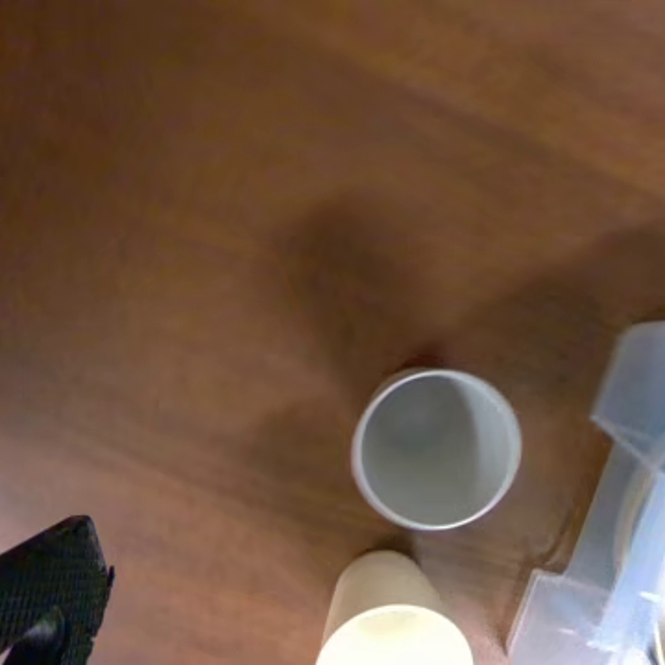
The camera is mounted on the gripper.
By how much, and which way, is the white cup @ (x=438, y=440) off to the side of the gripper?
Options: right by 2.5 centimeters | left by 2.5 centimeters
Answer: right by 2.5 centimeters
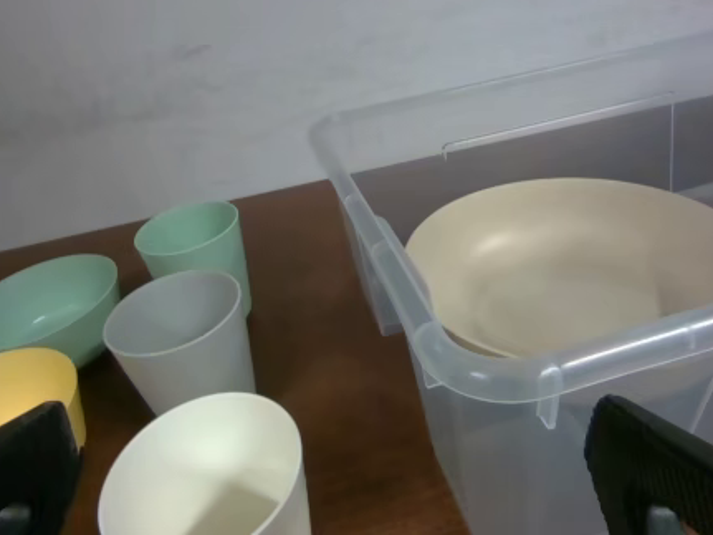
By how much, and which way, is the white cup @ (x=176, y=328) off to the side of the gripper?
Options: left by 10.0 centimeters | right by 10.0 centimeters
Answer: left by 10.0 centimeters
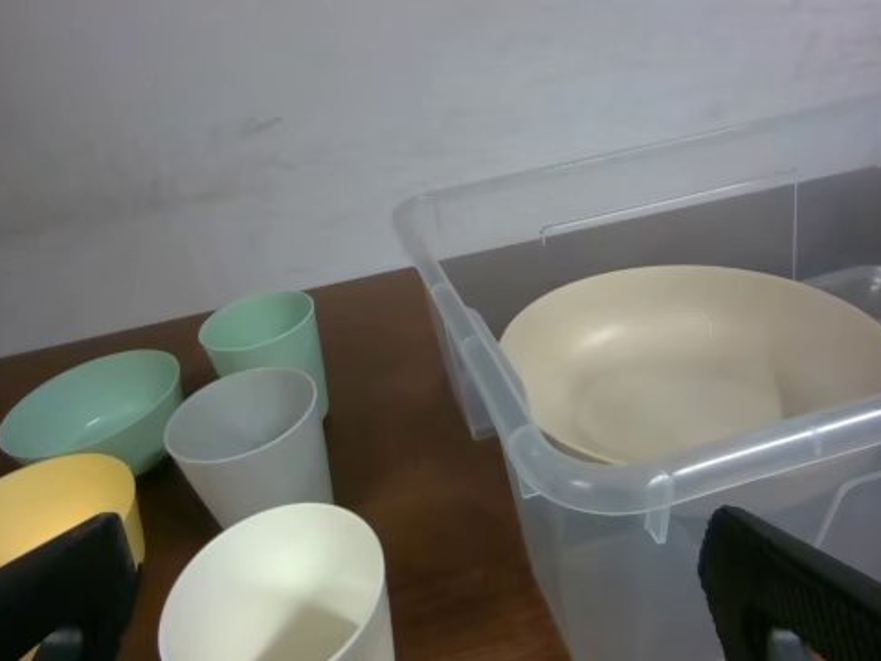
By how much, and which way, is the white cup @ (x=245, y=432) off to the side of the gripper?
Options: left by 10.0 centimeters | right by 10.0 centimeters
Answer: left by 10.0 centimeters
